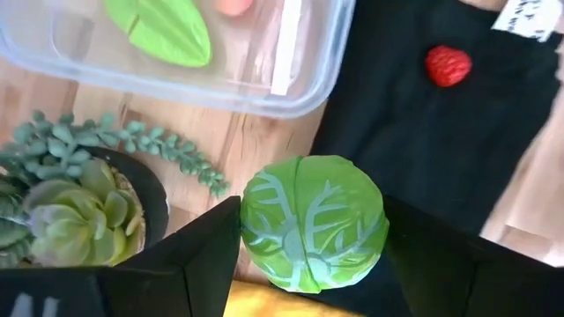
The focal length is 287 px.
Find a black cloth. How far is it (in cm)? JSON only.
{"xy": [414, 141], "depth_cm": 19.9}
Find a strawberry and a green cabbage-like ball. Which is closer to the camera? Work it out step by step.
Strawberry: pixel (448, 65), depth ≈ 18.8 cm
Green cabbage-like ball: pixel (310, 221), depth ≈ 8.8 cm
Depths: 8.8 < 18.8
Answer: green cabbage-like ball
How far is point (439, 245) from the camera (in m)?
0.069
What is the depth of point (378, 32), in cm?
18.3
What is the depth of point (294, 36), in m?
0.211
